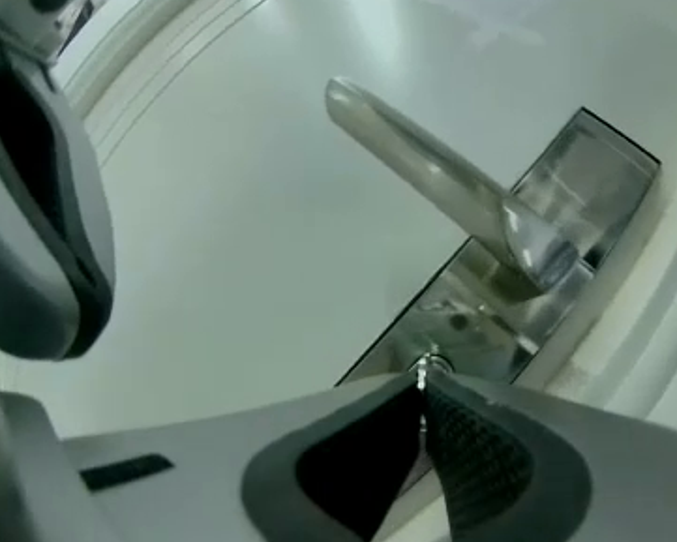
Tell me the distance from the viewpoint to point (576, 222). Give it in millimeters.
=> 117 mm
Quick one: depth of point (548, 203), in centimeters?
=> 12.6 cm
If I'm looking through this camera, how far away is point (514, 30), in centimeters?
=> 15.8 cm
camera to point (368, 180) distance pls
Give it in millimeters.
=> 181 mm
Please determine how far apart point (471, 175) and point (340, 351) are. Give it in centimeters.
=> 12.1 cm
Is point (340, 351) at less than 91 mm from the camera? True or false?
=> false
